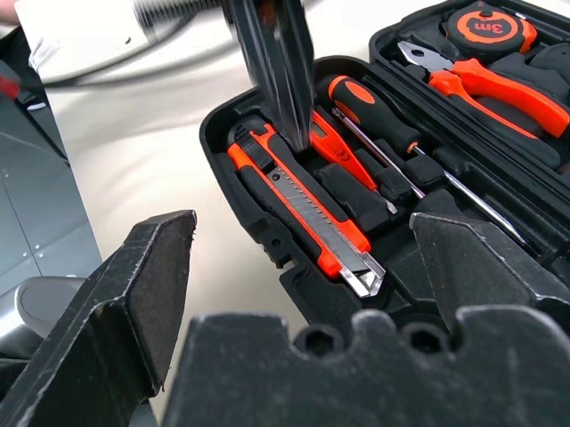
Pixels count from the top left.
How wide is the orange-and-black utility knife from the gripper's point of view? (in cm) Answer in JSON.
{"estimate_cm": 3.1}
Camera-to-orange-and-black utility knife range? (in cm) Answer in JSON.
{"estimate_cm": 20.2}
Tell me the distance between the orange-and-black utility knife and the small all-orange screwdriver seen at [334, 147]. (in cm) Answer in JSON.
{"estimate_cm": 5.6}
the depth at the black-and-orange-handled screwdriver seen at [378, 116]? (in cm) Answer in JSON.
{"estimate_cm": 23.8}
